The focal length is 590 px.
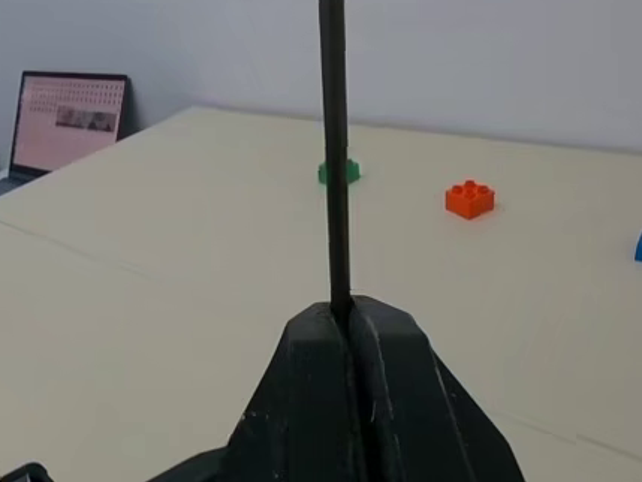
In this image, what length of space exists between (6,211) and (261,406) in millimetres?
755

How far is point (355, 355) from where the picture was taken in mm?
83

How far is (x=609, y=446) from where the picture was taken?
0.316m

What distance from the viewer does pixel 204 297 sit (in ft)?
1.594

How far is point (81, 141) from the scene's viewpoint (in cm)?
108.6

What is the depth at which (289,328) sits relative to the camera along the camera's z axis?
0.270 feet

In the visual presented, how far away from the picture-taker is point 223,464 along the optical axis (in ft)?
0.209

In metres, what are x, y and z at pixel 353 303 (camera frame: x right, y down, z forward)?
(0.005, 0.010, 0.092)

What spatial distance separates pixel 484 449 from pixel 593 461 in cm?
28.9

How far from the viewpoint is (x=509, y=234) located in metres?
0.515

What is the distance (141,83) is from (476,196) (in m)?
0.684

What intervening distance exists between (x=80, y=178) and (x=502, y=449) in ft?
2.598

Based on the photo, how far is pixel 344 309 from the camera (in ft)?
0.301

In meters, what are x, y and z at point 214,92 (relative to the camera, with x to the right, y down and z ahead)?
(-0.165, -0.231, 0.920)

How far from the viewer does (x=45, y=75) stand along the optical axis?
3.732 ft

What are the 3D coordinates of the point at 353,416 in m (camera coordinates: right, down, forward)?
(0.004, 0.020, 0.066)
